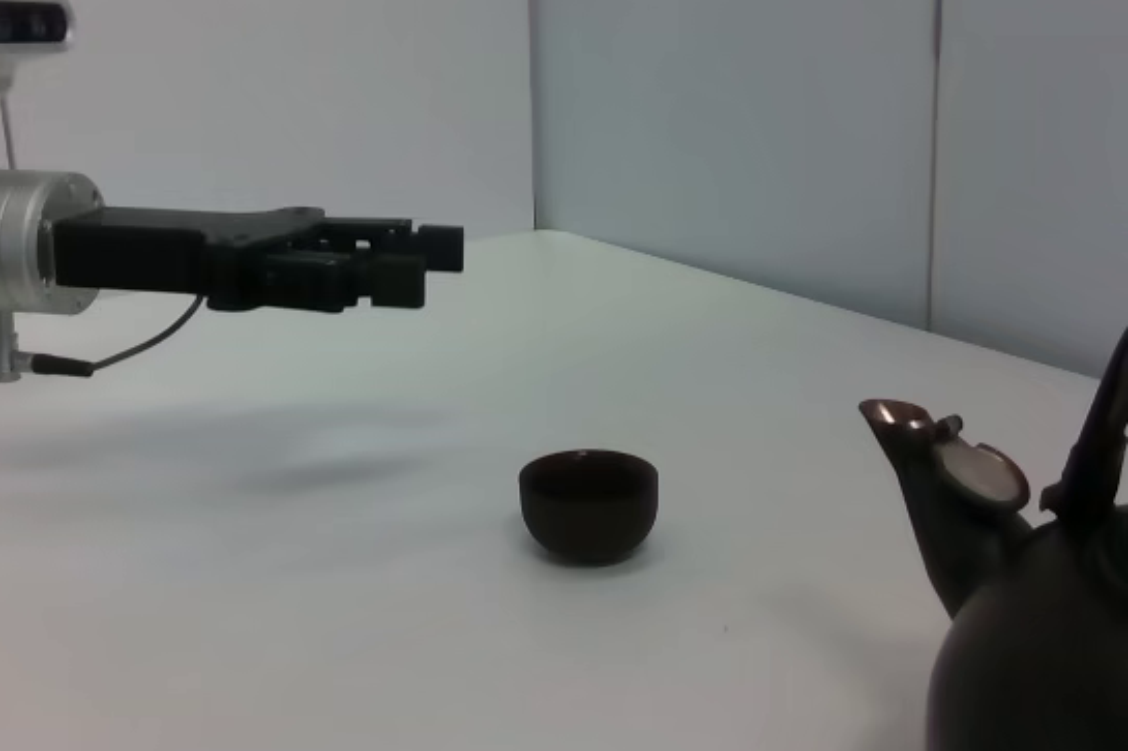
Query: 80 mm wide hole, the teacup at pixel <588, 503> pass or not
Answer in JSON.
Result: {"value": true}
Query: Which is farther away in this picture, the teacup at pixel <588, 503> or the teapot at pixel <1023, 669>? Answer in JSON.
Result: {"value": "teacup"}
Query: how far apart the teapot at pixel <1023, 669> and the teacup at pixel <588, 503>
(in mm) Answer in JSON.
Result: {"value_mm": 191}
